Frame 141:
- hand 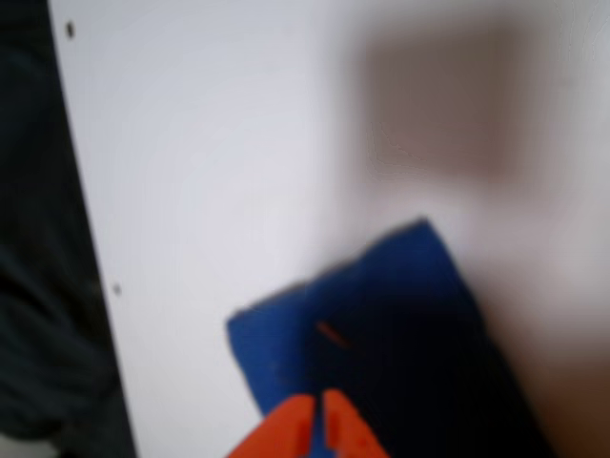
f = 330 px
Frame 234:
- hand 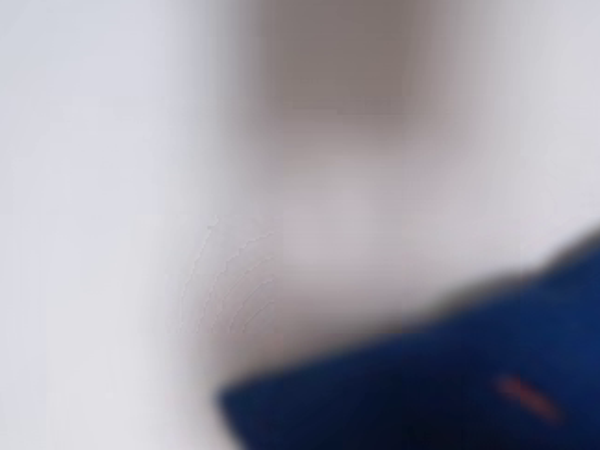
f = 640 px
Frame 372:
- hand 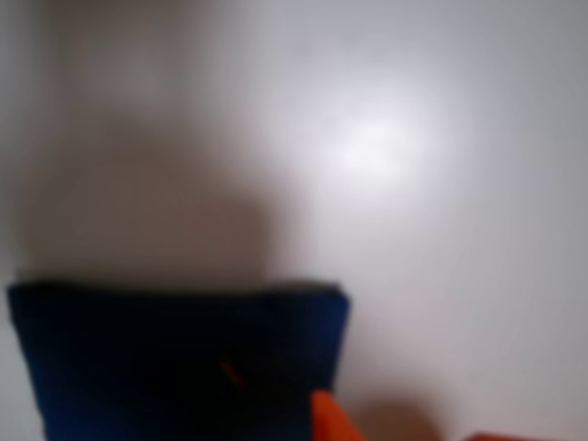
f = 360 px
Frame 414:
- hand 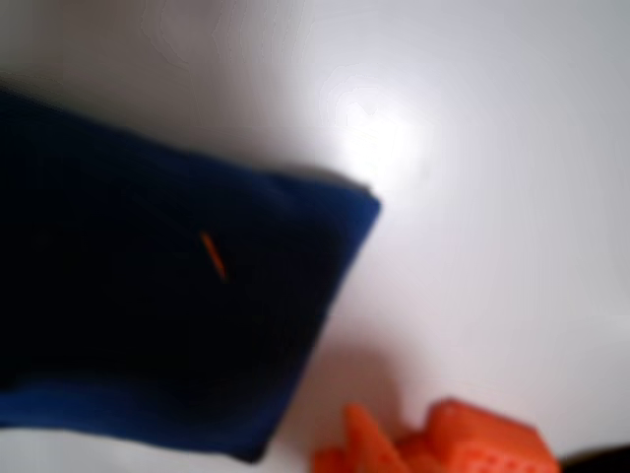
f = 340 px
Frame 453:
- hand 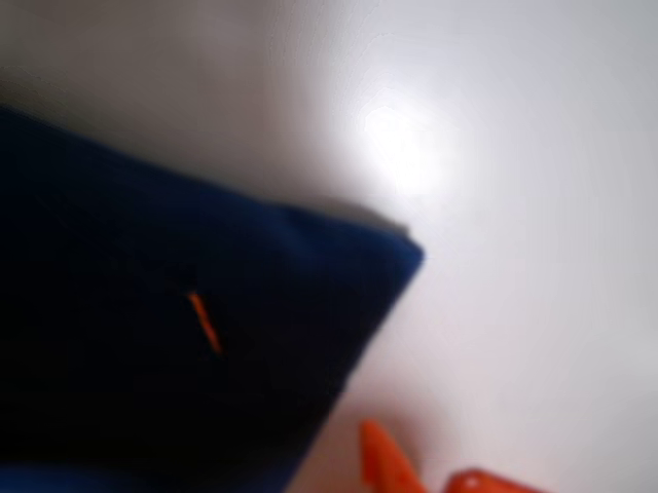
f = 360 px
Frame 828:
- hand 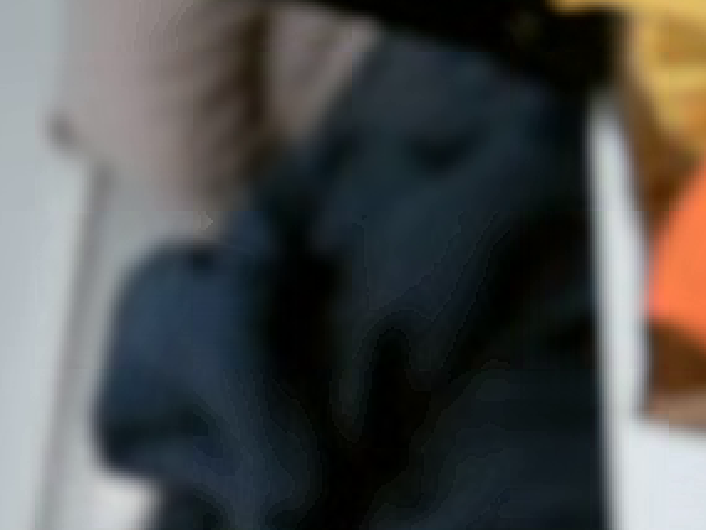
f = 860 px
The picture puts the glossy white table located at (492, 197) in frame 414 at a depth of 81 millimetres.
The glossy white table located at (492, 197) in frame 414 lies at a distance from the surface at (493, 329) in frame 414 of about 46 millimetres.
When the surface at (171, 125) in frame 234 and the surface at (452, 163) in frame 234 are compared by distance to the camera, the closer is the surface at (452, 163) in frame 234.
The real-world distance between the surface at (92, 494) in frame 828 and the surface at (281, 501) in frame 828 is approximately 619 millimetres.
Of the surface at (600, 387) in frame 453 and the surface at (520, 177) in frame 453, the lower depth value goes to the surface at (520, 177) in frame 453.
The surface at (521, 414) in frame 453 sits 95 millimetres from the camera.
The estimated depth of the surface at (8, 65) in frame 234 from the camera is 160 millimetres.
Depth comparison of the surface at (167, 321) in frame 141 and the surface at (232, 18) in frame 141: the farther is the surface at (167, 321) in frame 141.
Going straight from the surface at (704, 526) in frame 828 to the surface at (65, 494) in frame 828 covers 932 millimetres.
